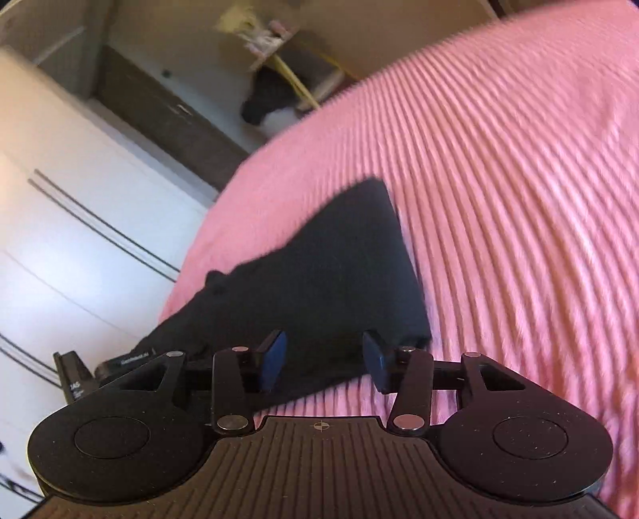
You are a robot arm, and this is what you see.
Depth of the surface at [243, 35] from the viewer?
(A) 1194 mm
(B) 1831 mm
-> A
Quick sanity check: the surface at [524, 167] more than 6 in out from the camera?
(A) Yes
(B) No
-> A
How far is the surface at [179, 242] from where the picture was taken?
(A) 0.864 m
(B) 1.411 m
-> B
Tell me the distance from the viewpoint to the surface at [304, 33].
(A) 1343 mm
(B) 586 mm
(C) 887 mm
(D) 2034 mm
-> A
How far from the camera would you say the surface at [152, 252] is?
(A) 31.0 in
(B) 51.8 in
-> B
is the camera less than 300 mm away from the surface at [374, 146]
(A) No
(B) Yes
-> A
